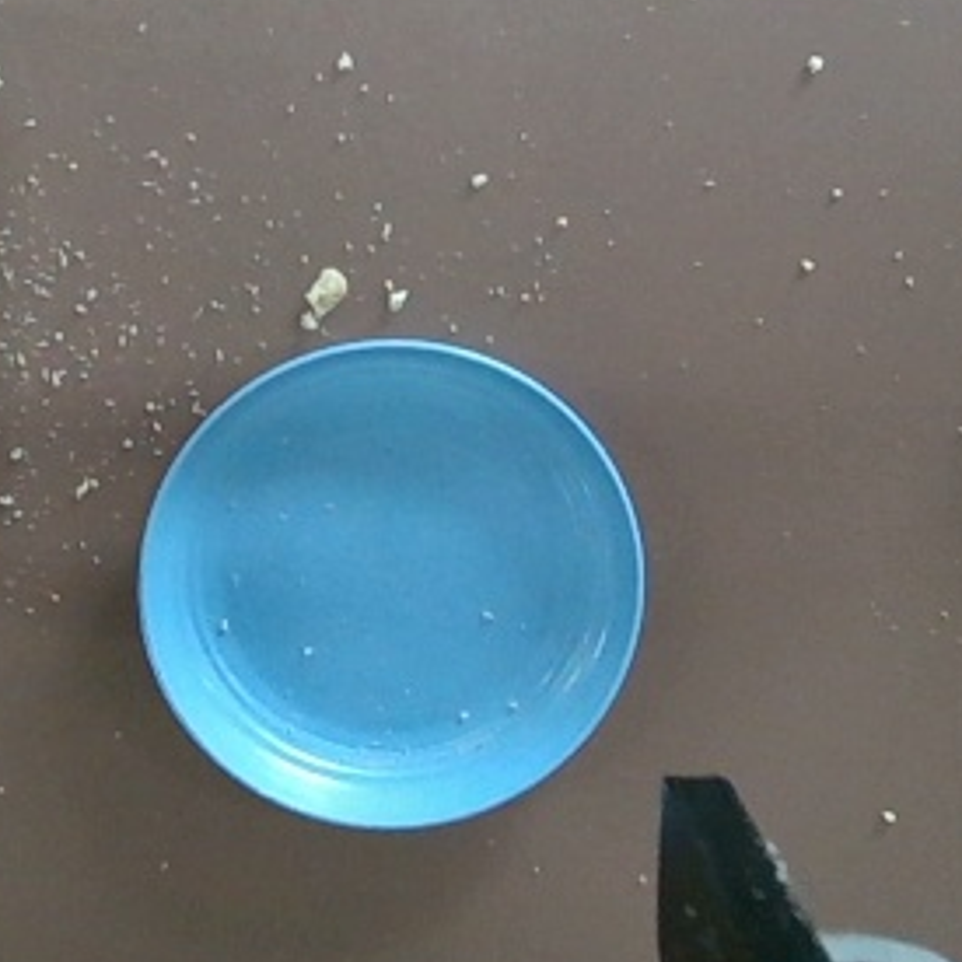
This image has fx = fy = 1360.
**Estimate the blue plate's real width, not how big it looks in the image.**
Close to 196 millimetres.

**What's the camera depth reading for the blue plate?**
Looks like 549 millimetres.

